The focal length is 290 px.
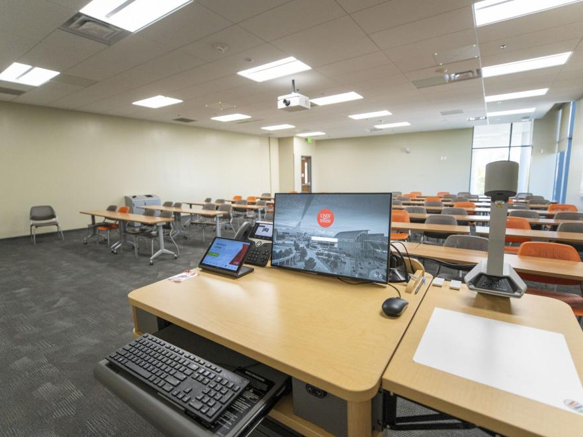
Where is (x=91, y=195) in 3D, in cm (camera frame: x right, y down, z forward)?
(-507, -58, 749)

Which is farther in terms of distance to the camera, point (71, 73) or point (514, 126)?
point (514, 126)

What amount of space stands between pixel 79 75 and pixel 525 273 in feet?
20.2

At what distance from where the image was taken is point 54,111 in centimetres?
681

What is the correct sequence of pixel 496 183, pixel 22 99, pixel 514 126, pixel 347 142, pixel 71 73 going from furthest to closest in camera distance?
pixel 347 142
pixel 514 126
pixel 22 99
pixel 71 73
pixel 496 183

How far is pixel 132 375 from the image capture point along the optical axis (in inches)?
36.5

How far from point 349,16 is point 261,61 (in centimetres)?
148

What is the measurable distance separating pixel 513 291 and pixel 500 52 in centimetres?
423

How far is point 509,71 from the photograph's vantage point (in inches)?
183

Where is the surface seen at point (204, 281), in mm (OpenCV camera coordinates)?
(-417, 305, 1411)

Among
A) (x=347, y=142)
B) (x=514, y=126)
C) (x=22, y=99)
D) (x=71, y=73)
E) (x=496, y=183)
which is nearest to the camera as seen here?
(x=496, y=183)

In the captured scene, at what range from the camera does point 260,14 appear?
2874mm

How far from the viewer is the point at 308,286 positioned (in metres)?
1.29

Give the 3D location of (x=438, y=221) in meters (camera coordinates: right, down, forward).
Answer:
(2.23, 0.05, 4.32)

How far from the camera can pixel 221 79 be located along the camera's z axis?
4796mm

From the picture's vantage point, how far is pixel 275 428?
980 mm

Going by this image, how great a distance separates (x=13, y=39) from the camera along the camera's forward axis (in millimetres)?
3424

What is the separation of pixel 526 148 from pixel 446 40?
8.61m

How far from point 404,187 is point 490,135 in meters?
3.39

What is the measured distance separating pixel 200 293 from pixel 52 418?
141 cm

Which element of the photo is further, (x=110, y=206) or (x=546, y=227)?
(x=110, y=206)

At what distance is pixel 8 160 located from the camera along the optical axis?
6.30 m
